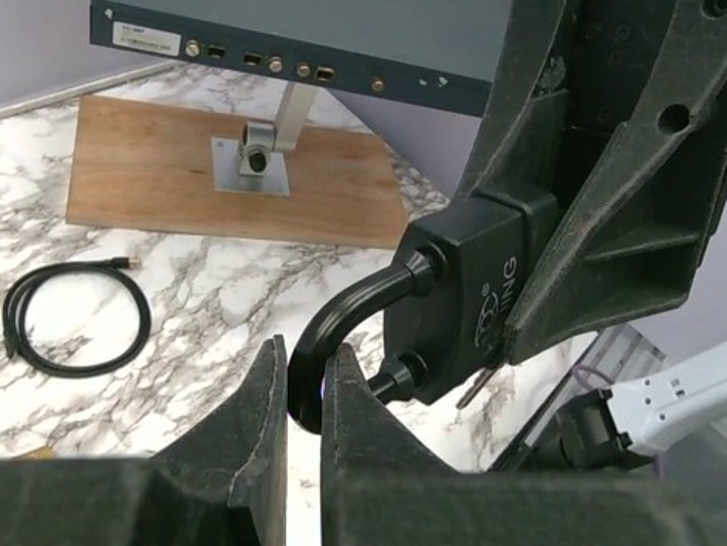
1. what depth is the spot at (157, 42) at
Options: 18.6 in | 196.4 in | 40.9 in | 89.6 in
18.6 in
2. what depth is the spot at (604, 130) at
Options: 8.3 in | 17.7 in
8.3 in
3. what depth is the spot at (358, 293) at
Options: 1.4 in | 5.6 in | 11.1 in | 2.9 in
5.6 in
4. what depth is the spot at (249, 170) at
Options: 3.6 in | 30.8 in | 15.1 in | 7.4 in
30.8 in
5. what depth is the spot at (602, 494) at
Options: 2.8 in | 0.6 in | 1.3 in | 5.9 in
1.3 in
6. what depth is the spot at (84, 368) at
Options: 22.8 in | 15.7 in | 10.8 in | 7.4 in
22.8 in
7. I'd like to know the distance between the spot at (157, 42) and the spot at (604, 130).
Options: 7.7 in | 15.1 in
15.1 in
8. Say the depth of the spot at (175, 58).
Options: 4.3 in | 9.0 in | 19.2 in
19.2 in
